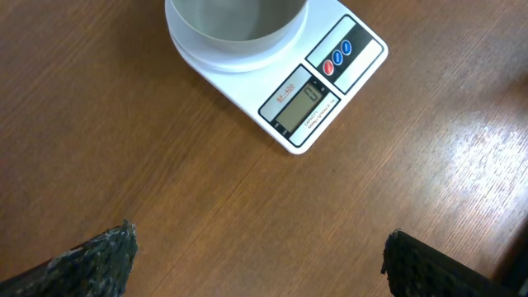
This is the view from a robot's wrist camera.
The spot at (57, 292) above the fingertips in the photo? No.
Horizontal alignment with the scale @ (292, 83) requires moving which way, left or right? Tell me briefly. Right, that's it.
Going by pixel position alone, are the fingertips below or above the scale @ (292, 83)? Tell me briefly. The fingertips appear below the scale @ (292, 83) in the picture.
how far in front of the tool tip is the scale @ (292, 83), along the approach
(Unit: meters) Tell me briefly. 0.202 meters from the fingertips.
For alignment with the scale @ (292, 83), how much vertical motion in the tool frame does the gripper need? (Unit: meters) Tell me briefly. 0.012 meters up in the wrist view.
